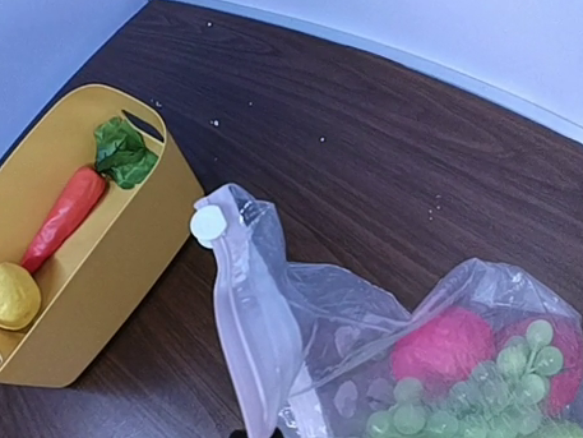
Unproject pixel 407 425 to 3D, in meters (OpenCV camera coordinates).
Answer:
(0.082, 0.141, 0.268)

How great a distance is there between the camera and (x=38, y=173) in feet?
1.48

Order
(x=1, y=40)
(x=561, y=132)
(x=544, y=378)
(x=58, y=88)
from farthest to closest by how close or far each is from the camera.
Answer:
(x=58, y=88) > (x=1, y=40) > (x=561, y=132) > (x=544, y=378)

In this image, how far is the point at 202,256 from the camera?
1.412 ft

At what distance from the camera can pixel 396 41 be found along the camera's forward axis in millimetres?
488

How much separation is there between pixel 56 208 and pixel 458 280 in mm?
447

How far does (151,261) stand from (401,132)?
0.922 feet

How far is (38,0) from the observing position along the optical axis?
1.945 feet

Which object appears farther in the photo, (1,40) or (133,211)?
(1,40)

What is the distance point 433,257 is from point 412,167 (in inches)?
3.70

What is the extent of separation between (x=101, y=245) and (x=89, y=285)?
0.131 ft

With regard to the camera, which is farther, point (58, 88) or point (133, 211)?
point (58, 88)

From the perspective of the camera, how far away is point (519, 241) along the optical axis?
1.149 feet

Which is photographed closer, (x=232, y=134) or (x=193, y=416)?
(x=193, y=416)

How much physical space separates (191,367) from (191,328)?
0.04 m

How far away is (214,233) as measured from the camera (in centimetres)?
16.7

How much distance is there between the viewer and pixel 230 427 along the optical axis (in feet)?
1.13

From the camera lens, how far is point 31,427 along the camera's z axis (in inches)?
15.25

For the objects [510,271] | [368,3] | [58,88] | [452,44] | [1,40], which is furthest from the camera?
[58,88]

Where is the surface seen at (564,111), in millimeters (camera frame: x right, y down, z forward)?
(292, -111, 389)

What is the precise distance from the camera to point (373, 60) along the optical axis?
19.24 inches

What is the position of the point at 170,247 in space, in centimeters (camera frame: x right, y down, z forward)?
(-11.8, 2.8, 41.2)

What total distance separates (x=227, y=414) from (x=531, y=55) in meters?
0.45
